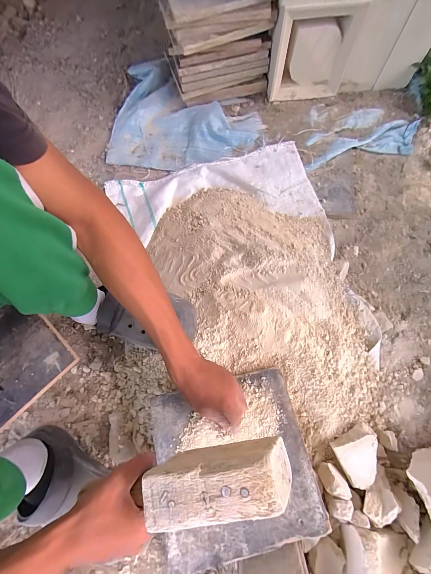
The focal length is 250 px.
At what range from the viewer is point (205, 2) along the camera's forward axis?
0.600 meters

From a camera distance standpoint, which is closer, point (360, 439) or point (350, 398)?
point (360, 439)

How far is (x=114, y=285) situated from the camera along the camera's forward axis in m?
0.307

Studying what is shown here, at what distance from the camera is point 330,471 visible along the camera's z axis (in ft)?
1.296

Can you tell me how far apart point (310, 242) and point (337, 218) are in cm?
12.2

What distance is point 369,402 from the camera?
17.82 inches

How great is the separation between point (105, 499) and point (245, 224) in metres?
0.536

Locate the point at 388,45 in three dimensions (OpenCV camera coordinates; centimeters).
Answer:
(46.3, -64.4, 69.9)

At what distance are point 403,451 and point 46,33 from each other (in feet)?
5.280

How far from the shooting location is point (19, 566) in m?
0.212

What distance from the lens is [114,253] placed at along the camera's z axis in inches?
11.32

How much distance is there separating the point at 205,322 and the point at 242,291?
0.318ft

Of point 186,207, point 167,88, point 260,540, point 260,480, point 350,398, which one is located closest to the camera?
point 260,480

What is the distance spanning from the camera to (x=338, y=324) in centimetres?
47.5

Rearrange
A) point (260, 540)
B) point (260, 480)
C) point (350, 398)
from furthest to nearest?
point (350, 398) → point (260, 540) → point (260, 480)

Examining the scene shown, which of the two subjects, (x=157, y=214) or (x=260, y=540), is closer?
(x=260, y=540)

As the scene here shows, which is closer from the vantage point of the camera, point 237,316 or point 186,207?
point 237,316

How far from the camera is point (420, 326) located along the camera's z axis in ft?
1.700

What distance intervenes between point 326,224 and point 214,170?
32.7 cm

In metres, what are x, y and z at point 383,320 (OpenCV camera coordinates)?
(0.340, 0.071, 0.501)

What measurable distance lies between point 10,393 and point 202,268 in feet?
1.304

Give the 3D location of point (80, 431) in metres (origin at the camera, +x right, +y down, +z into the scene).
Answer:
(-0.265, 0.285, 0.467)

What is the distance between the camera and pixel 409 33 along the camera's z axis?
683 millimetres
